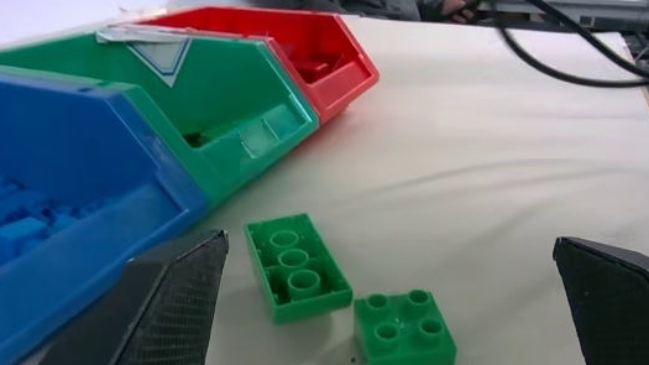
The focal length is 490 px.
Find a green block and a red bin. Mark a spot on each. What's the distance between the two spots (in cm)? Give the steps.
Green block: pixel (403, 338), depth ≈ 17.4 cm
Red bin: pixel (313, 43), depth ≈ 43.6 cm
Difference across the image ≈ 20.7 cm
Depth difference = 43.6 − 17.4 = 26.2 cm
Distance = √(difference across the image² + depth difference²) = √(20.7² + 26.2²) = 33.4 cm
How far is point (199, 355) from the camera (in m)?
0.085
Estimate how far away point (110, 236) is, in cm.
19.2
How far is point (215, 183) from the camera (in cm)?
24.0
